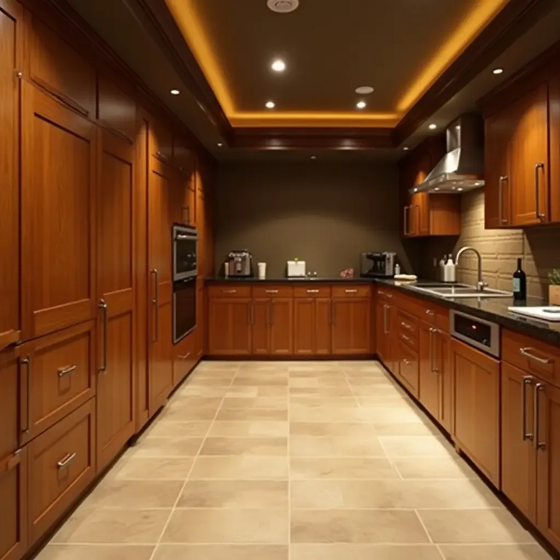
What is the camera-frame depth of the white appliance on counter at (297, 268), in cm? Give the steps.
Edges: (286, 269), (305, 269)
True size across the view: about 24.7 cm
Size in pixels = 305 - 286 = 19 px
Focal length: about 470 px
Distance from the camera = focal length * true size / size in pixels = 470 * 24.7 / 19 = 611.0 cm
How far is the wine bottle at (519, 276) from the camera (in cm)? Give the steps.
Edges: (519, 257), (519, 301)
True size across the view: about 27.9 cm
Size in pixels = 301 - 257 = 44 px
Distance from the camera = focal length * true size / size in pixels = 470 * 27.9 / 44 = 298.0 cm
